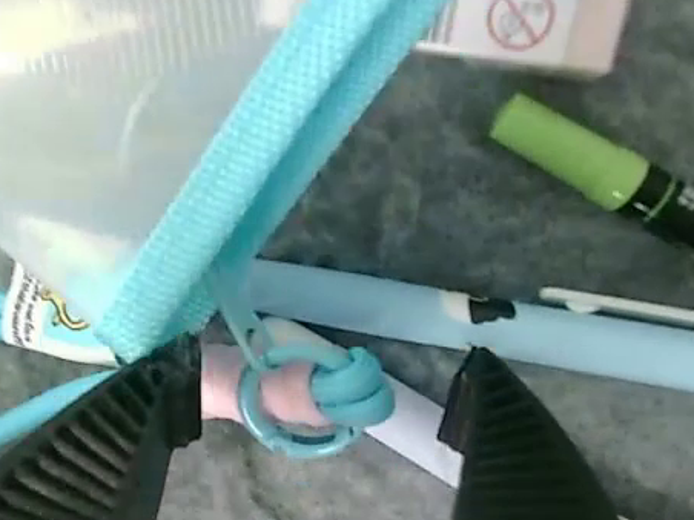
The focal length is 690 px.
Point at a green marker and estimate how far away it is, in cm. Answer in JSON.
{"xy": [584, 154], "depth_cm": 12.4}
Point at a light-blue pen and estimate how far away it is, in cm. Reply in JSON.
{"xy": [438, 318], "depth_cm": 13.3}
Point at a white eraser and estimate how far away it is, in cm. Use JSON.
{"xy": [515, 11], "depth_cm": 12.7}
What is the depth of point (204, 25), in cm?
13.9
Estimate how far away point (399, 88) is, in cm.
13.7
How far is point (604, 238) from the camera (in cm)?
13.2
